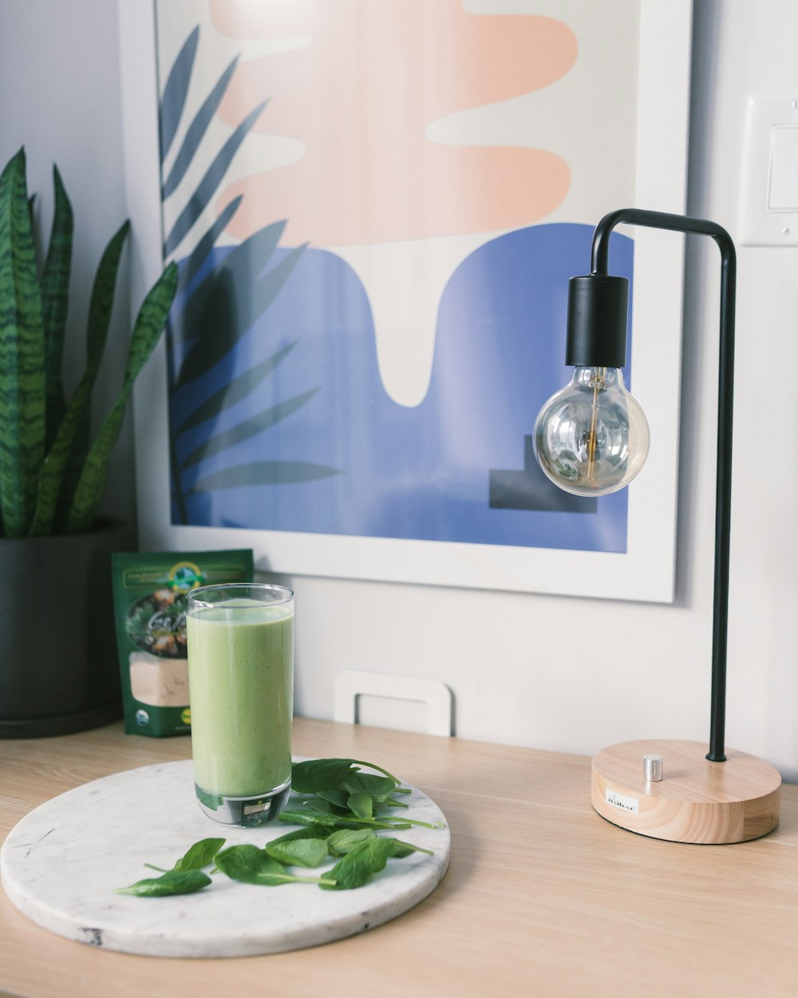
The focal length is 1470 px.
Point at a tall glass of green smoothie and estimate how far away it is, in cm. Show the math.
Position in the image: (242, 698)
Edges: (239, 583), (242, 825)
Size in pixels = sqrt((242 - 239)**2 + (825 - 583)**2) = 242 px
Physical size ~ 13.8 cm
Depth = focal length * physical size / size in pixels = 1470 * 13.8 / 242 = 83.8 cm
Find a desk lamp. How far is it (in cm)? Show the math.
Position in the image: (609, 463)
Edges: (603, 219), (703, 842)
Size in pixels = sqrt((703 - 603)**2 + (842 - 219)**2) = 631 px
Physical size ~ 36.5 cm
Depth = focal length * physical size / size in pixels = 1470 * 36.5 / 631 = 85.0 cm
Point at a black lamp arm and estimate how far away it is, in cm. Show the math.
Position in the image: (723, 431)
Edges: (675, 215), (723, 758)
Size in pixels = sqrt((723 - 675)**2 + (758 - 215)**2) = 545 px
Physical size ~ 32.8 cm
Depth = focal length * physical size / size in pixels = 1470 * 32.8 / 545 = 88.5 cm
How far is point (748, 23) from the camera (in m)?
0.920
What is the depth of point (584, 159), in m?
0.960
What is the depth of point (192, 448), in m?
1.111
